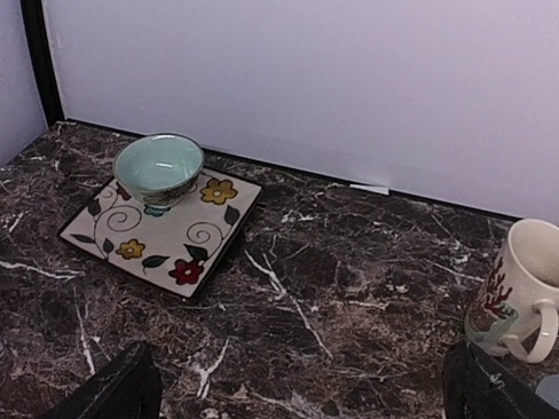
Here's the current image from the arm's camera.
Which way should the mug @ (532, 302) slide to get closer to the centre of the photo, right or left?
left
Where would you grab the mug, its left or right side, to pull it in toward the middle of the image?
left
